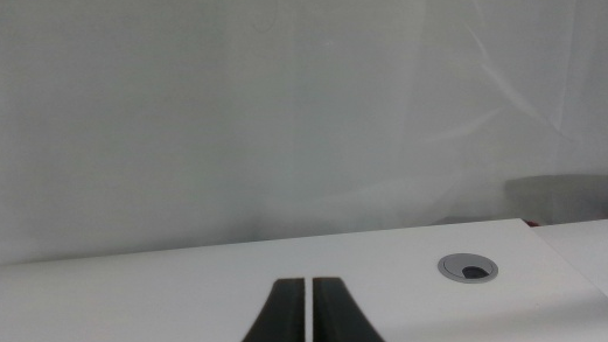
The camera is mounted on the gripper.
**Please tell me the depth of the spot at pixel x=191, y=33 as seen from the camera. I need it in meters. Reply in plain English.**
That's 0.540 m.

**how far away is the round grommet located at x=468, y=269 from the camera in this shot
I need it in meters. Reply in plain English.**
It's 0.544 m away.

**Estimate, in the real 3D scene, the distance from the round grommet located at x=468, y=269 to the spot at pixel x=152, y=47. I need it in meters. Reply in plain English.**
About 0.393 m, straight-line.

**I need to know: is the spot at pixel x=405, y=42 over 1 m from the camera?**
Nope

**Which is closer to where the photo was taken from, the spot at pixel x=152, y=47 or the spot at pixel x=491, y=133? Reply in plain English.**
The spot at pixel x=152, y=47 is nearer the lens.

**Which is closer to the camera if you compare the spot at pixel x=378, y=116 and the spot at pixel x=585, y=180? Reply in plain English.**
The spot at pixel x=378, y=116 is closer to the camera.

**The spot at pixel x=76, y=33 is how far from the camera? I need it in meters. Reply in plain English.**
Around 0.515 m.

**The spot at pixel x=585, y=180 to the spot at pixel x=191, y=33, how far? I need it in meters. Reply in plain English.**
It's about 0.540 m.

